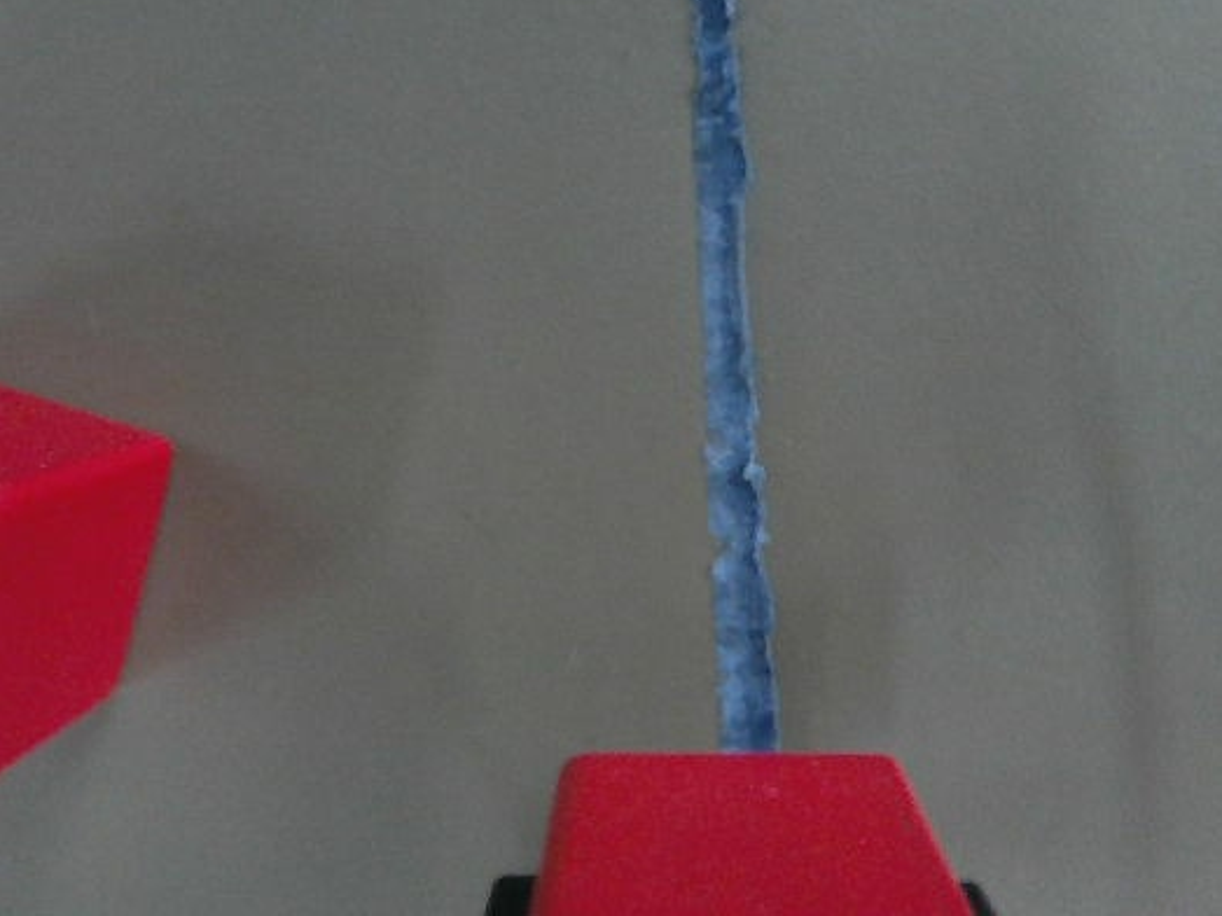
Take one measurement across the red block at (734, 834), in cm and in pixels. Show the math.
Actual span ≈ 4.6 cm
Edges: (550, 834), (931, 834)
Span in pixels = 931 - 550 = 381 px
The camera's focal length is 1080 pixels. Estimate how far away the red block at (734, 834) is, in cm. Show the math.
Depth = focal length * actual span / span in pixels = 1080 * 4.6 / 381 = 13.0 cm
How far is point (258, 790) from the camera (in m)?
0.19
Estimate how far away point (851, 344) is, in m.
0.18
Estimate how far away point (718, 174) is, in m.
0.18
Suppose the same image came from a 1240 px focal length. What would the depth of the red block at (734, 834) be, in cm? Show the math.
Depth = focal length * actual span / span in pixels = 1240 * 4.6 / 381 = 15.0 cm
